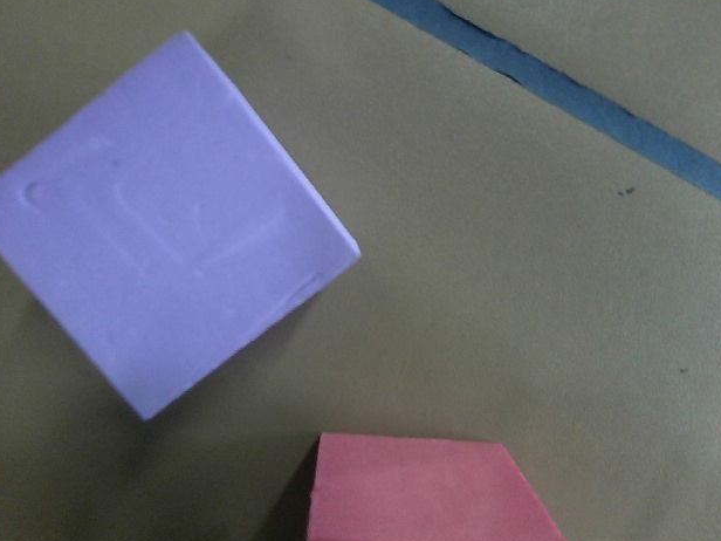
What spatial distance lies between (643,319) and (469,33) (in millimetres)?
110

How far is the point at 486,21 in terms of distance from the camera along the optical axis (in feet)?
0.559

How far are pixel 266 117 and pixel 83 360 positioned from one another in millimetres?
100

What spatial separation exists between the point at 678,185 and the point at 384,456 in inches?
5.09

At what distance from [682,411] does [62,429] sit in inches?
8.29

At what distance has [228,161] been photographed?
0.112m

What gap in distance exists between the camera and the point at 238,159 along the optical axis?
11.2 centimetres

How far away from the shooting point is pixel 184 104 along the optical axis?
111mm

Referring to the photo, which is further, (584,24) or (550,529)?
(584,24)

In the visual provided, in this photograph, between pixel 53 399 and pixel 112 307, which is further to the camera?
pixel 53 399

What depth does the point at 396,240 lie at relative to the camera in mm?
177

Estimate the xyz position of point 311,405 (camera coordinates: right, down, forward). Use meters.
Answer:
(-0.016, 0.045, 0.182)

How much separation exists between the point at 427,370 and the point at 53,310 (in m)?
0.113

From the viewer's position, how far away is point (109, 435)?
181mm

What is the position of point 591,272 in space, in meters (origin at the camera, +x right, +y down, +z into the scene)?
(0.077, 0.001, 0.179)

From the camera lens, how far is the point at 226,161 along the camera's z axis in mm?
112

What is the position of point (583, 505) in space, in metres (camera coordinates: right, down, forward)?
(0.078, 0.082, 0.188)

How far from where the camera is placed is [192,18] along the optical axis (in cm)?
16.8

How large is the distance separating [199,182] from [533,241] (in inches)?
4.39

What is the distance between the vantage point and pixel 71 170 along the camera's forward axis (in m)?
0.112
